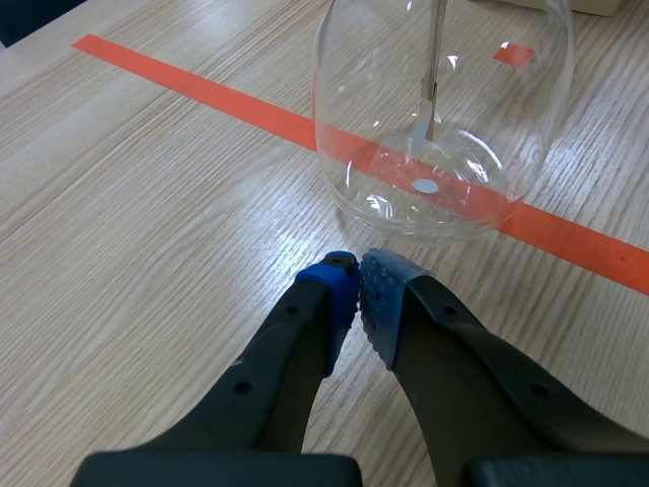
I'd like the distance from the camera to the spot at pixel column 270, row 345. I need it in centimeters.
It's about 7.8cm away.
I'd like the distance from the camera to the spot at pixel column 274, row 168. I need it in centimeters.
Looks like 21.3cm.
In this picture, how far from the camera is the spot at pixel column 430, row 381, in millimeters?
About 94mm from the camera.
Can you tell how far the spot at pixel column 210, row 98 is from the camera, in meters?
Its depth is about 0.255m.
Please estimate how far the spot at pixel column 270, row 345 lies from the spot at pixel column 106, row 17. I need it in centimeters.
About 39.5cm, straight-line.
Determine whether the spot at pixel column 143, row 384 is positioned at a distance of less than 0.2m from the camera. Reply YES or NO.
YES
